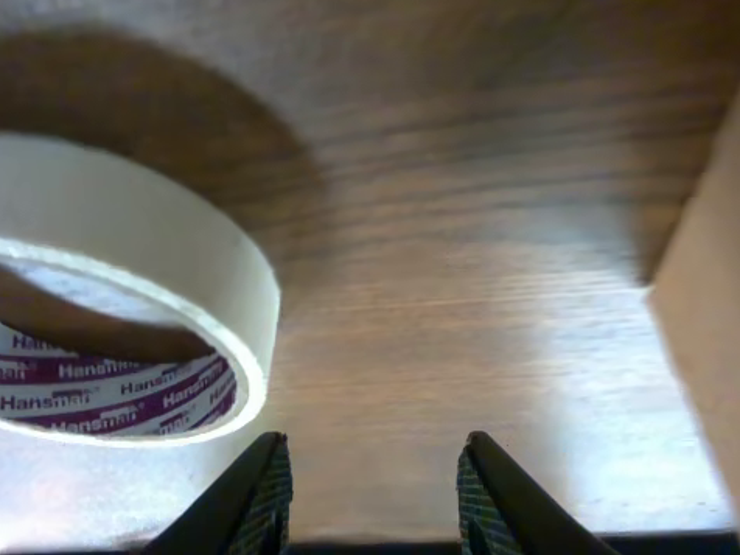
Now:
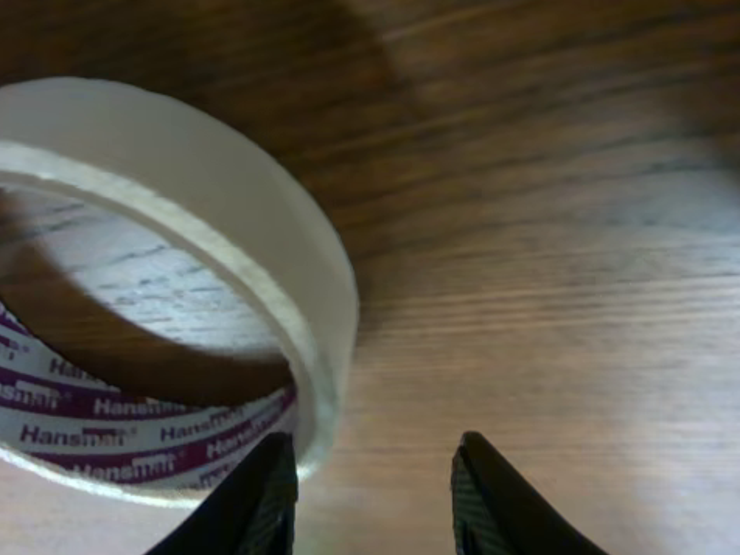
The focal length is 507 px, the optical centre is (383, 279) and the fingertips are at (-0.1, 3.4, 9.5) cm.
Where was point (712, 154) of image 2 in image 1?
[541, 197]
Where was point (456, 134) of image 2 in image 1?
[346, 181]
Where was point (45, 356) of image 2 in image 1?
[7, 335]
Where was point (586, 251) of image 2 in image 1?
[454, 256]
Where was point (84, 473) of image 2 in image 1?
[61, 428]
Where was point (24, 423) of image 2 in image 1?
[0, 395]
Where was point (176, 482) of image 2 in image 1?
[140, 429]
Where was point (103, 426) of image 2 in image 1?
[70, 388]
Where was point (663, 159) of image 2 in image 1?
[505, 200]
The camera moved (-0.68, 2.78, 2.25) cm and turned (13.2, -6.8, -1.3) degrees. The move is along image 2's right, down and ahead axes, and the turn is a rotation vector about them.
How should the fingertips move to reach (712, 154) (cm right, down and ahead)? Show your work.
Match in image 1: (541, 197)
Lens distortion: small
Corrected for the turn = (541, 197) rotated by (-13.2, 6.8, 1.3) degrees = (609, 318)
Shift in y = 318 - 154 = 164 px
Pixels from centre = 318 - 279 = 39 px
Depth = (focal length × move down - pixels from centre × move ahead) / shift = (507 × 2.78 - 39 × 2.25) / 164 = (1409.46 - 87.75) / 164 = 1321.71 / 164 = 8.1 cm
Right of the camera = (x - centre x) × depth / focal length = (712 - 383) × 8.1 / 507 = 5.3 cm
Down from the camera = (y - centre y) × depth / focal length = (154 - 279) × 8.1 / 507 = -2.0 cm
Offset = (right, down, depth) - fingertips = (5.3, -2.0, 8.1) - (-0.1, 3.4, 9.5) = (5.4, -5.4, -1.4) cm
If I closed now, would that point be between the fingertips? no
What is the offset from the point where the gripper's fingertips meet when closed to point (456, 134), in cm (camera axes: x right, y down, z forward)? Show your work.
Match in image 1: (346, 181)
Lens distortion: small
Corrected for the turn = (346, 181) rotated by (-13.2, 6.8, 1.3) degrees = (408, 299)
Shift in y = 299 - 134 = 165 px
Pixels from centre = 299 - 279 = 20 px
Depth = (focal length × move down - pixels from centre × move ahead) / shift = (507 × 2.78 - 20 × 2.25) / 165 = (1409.46 - 45) / 165 = 1364.46 / 165 = 8.3 cm
Right of the camera = (x - centre x) × depth / focal length = (456 - 383) × 8.3 / 507 = 1.2 cm
Down from the camera = (y - centre y) × depth / focal length = (134 - 279) × 8.3 / 507 = -2.4 cm
Offset = (right, down, depth) - fingertips = (1.2, -2.4, 8.3) - (-0.1, 3.4, 9.5) = (1.3, -5.8, -1.2) cm
If I closed now, would that point be between the fingertips? no
